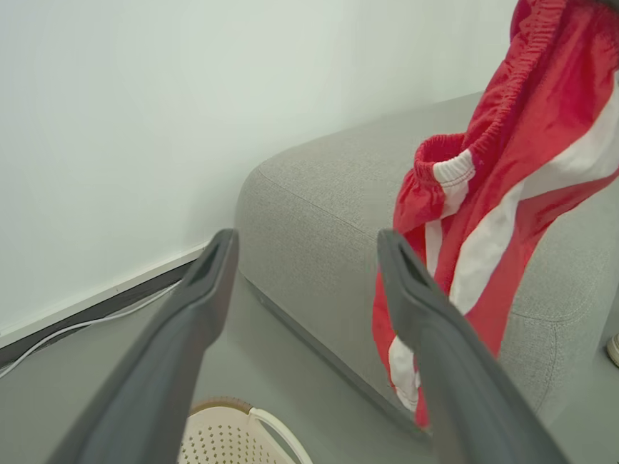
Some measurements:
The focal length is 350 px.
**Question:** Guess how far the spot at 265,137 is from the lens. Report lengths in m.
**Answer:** 0.754 meters

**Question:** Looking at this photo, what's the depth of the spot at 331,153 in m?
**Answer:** 0.583 meters

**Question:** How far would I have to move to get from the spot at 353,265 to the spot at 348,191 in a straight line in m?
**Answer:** 0.110 meters

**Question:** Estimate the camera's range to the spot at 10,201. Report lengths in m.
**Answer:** 0.462 meters

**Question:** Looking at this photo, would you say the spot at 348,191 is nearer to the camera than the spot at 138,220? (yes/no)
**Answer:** Yes

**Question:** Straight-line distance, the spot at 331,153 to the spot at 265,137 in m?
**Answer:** 0.229 meters

